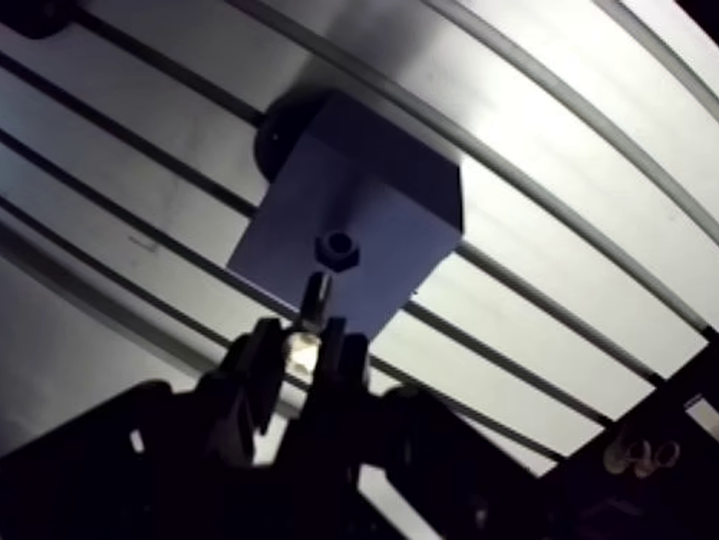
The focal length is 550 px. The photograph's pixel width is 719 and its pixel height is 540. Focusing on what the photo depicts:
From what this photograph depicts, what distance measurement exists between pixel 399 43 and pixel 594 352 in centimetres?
22.1

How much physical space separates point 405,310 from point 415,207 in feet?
0.419

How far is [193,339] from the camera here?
1.201 ft

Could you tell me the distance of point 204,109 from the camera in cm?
27.5

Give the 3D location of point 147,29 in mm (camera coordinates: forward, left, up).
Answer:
(253, 113, 125)

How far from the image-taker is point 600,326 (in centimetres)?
31.1

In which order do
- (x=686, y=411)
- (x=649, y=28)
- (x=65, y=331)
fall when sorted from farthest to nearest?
(x=686, y=411)
(x=65, y=331)
(x=649, y=28)

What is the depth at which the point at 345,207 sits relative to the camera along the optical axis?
215 millimetres

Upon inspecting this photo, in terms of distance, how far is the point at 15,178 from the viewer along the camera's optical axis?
0.313 meters

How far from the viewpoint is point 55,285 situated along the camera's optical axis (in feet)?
1.131

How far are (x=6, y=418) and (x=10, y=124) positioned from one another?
1.007 ft

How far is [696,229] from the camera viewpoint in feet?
0.877

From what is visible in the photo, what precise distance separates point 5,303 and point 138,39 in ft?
0.771

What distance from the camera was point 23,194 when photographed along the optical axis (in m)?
0.319

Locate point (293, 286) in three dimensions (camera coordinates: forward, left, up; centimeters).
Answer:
(23.8, 2.9, -0.7)

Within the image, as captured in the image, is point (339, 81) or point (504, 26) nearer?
point (504, 26)

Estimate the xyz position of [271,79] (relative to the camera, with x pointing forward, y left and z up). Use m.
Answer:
(0.261, 0.044, 0.095)

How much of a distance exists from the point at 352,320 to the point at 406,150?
8.1cm

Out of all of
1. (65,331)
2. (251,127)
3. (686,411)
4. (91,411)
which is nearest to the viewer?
(91,411)

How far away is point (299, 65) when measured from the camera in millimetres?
256

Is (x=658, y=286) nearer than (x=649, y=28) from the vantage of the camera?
No

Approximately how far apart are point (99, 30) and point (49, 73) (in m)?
0.043

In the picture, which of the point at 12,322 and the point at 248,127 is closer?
the point at 248,127
